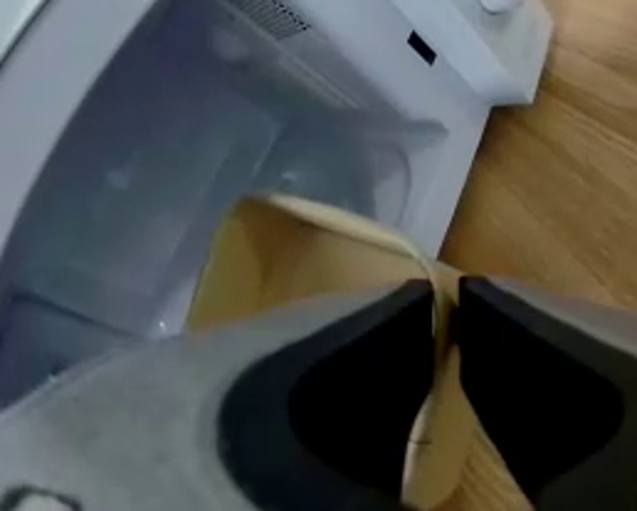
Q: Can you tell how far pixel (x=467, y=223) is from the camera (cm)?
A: 25.3 cm.
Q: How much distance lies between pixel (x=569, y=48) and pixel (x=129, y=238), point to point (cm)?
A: 45.6 cm.
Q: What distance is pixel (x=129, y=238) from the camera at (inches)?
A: 16.2 in.
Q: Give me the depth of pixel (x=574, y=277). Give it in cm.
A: 18.4 cm.
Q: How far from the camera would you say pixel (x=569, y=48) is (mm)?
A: 205 mm.
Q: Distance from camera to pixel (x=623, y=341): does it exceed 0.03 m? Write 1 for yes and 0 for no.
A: 1
